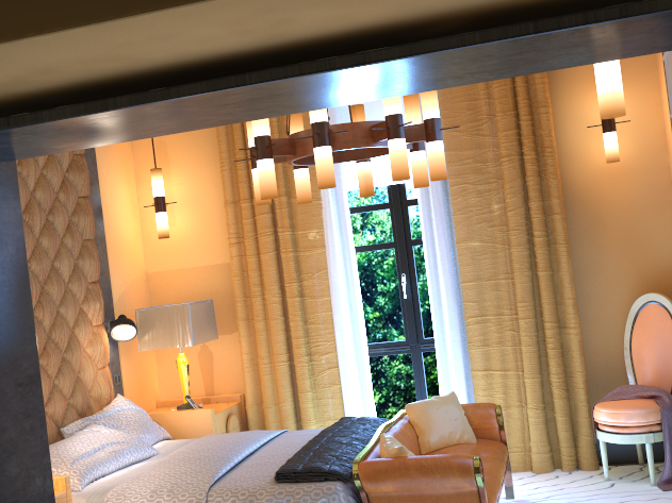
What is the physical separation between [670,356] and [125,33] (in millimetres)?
4853

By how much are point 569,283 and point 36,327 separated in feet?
11.4

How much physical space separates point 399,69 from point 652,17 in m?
0.68

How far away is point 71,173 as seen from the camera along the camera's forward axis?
6231mm

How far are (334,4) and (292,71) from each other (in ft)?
1.27

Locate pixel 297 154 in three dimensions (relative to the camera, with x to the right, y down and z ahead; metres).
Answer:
(-0.20, -0.50, 4.83)

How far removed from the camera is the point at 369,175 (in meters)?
5.45

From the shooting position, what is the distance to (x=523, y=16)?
2.64 meters

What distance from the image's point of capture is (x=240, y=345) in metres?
6.96

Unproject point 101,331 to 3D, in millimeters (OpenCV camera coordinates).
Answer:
(-1594, 543, 6355)

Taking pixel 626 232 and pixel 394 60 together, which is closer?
pixel 394 60

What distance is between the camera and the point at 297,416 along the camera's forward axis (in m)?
6.94

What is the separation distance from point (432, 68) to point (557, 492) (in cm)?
390

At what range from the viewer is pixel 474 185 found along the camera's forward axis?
658cm

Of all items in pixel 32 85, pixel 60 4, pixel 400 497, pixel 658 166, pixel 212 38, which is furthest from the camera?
pixel 658 166

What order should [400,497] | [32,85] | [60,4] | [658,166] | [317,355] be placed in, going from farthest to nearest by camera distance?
[317,355]
[658,166]
[400,497]
[32,85]
[60,4]

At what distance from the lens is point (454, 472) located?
444 centimetres

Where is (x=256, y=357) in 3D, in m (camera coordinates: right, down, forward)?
(-0.60, 0.79, 7.00)

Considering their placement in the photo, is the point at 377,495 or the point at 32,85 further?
the point at 377,495

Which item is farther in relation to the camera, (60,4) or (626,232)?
(626,232)

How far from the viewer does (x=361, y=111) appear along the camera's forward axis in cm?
545

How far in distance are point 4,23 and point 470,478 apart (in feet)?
10.1

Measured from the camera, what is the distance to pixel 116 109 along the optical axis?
276 centimetres
